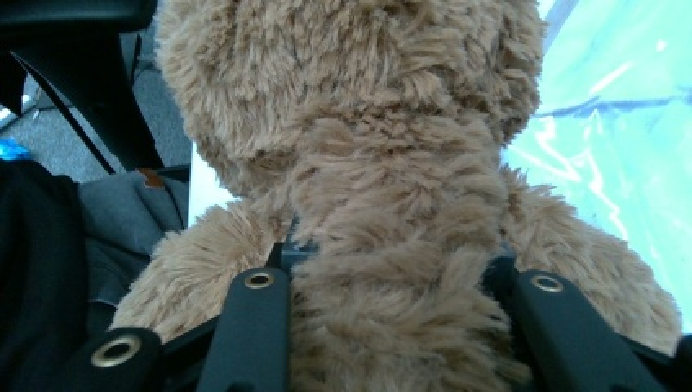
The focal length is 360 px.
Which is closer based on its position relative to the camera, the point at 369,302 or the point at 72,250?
the point at 369,302

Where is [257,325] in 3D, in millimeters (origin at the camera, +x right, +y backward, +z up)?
(-15, -59, -22)

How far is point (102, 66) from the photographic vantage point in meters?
0.370

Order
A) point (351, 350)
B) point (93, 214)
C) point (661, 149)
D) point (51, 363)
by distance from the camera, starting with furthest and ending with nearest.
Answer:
point (93, 214)
point (661, 149)
point (51, 363)
point (351, 350)

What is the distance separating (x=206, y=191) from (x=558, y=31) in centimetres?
33.7

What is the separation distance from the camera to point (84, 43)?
0.337 metres

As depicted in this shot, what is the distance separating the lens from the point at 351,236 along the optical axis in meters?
0.074

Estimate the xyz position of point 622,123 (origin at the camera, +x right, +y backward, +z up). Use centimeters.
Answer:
(21.7, -27.6, 5.7)

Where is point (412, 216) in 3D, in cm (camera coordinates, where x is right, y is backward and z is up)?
(1.4, -7.4, -0.4)

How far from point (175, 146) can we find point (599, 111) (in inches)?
42.64

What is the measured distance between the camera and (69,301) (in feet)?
0.875

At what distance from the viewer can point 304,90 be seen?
0.080m

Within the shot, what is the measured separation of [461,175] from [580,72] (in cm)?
30.0

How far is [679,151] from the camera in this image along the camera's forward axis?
264 mm

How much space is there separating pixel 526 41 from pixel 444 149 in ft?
0.116

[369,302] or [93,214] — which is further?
[93,214]

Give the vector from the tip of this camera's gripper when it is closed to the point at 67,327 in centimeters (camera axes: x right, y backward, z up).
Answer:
(-21.1, -14.3, -8.9)

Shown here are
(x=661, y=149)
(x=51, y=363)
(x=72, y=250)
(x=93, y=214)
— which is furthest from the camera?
(x=93, y=214)

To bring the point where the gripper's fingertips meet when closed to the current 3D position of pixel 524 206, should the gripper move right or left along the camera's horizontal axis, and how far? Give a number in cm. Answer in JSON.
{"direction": "right", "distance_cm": 4.0}

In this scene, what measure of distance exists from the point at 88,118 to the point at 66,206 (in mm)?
167

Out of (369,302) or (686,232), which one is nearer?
(369,302)

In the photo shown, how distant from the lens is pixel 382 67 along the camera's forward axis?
76 millimetres

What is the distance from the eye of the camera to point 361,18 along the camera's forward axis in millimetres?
74

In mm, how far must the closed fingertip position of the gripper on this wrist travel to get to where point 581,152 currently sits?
233

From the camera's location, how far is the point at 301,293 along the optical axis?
0.073 metres

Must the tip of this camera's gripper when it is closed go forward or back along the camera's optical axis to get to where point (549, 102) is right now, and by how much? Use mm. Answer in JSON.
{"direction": "forward", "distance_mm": 175}

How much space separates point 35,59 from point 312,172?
0.411 metres
